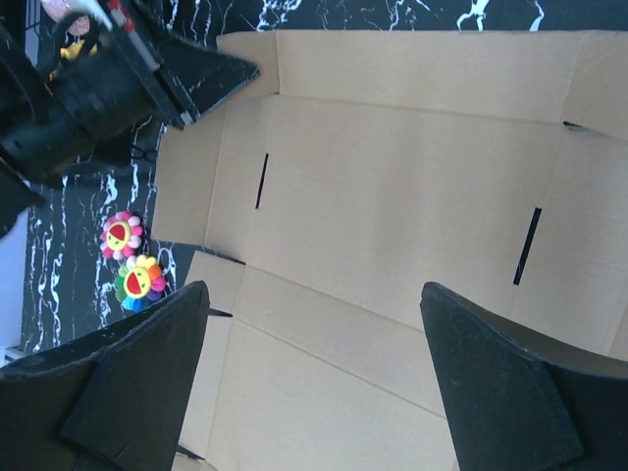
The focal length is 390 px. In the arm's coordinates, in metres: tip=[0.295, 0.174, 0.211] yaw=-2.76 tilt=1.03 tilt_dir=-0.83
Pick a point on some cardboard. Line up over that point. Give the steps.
Cardboard: pixel (385, 164)
Going straight down, the gripper lands at: (436, 274)
Gap right in the image: about -0.041 m
Gap up in the image: about 0.097 m
Image right, in the arm's axes = (cos(yaw), sin(yaw)) = (cos(-2.76), sin(-2.76)) = (-0.928, -0.372)
Image up, in the arm's axes = (-sin(yaw), cos(yaw)) = (0.372, -0.928)
Move = gap right * image right + gap up * image up = -0.041 * (-0.928, -0.372) + 0.097 * (0.372, -0.928) = (0.074, -0.075) m
New position = tip + move = (0.295, 0.174) + (0.074, -0.075) = (0.369, 0.099) m
Distance to move = sqrt(0.074^2 + (-0.075)^2) = 0.105 m
Lined up before the move (within 0.02 m)? 0.105 >= 0.02, so no
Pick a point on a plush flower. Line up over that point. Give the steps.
Plush flower: pixel (140, 282)
Going straight down, the gripper lands at: (436, 274)
Gap right in the image: about -0.358 m
Gap up in the image: about -0.011 m
Image right, in the arm's axes = (cos(yaw), sin(yaw)) = (cos(-2.76), sin(-2.76)) = (-0.928, -0.372)
Image up, in the arm's axes = (-sin(yaw), cos(yaw)) = (0.372, -0.928)
Move = gap right * image right + gap up * image up = -0.358 * (-0.928, -0.372) + (-0.011) * (0.372, -0.928) = (0.328, 0.143) m
New position = tip + move = (0.295, 0.174) + (0.328, 0.143) = (0.623, 0.317) m
Distance to move = sqrt(0.328^2 + 0.143^2) = 0.358 m
Lined up before the move (within 0.02 m)? 0.358 >= 0.02, so no
